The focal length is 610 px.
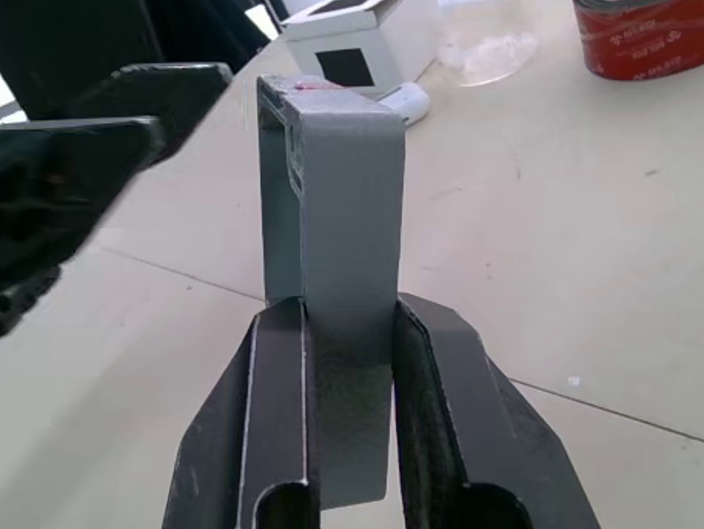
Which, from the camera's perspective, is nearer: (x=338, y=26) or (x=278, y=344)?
(x=278, y=344)

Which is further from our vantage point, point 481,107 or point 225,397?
point 481,107

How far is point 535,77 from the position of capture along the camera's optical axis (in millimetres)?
479

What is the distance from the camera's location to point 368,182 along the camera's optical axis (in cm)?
9.0

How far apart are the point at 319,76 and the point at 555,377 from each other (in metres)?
0.42

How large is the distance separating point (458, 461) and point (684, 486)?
0.21 metres

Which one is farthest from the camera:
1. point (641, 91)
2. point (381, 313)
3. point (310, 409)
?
point (641, 91)

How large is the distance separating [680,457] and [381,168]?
0.21 meters

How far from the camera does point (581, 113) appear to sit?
0.42 meters

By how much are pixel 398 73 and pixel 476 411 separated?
517 mm

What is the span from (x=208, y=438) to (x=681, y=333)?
0.26 meters

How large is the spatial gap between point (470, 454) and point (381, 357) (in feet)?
0.12

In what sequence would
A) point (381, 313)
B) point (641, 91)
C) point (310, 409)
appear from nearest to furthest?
1. point (310, 409)
2. point (381, 313)
3. point (641, 91)

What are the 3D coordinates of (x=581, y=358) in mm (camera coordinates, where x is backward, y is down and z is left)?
(-282, 43, -104)

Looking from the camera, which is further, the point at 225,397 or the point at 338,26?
the point at 338,26

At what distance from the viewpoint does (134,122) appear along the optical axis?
11.2 cm

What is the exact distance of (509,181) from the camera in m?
0.40

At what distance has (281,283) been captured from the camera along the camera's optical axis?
146 millimetres

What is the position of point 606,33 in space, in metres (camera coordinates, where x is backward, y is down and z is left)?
(-0.422, -0.153, -0.168)

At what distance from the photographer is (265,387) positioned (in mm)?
69

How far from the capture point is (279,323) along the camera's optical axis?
8.6cm

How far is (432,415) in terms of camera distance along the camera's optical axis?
6.8 centimetres

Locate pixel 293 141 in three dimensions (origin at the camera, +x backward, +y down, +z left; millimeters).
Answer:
(-97, -19, 9)
